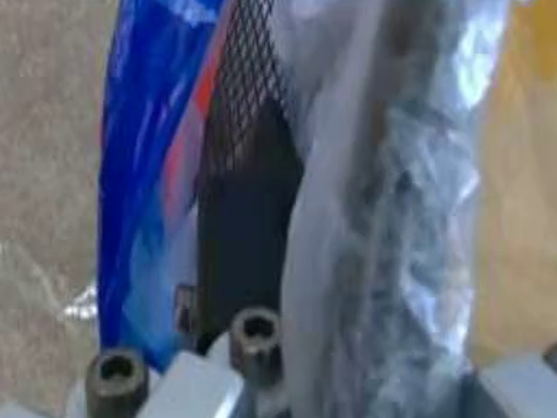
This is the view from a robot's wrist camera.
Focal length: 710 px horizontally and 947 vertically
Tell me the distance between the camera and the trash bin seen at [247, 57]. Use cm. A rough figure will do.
14
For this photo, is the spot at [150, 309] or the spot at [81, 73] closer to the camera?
spot at [150, 309]
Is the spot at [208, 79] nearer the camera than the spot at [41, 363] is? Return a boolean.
True
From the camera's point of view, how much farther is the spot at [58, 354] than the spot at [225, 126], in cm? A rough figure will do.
33
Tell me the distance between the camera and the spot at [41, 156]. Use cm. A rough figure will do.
48
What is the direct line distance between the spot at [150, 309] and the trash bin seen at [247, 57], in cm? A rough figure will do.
5
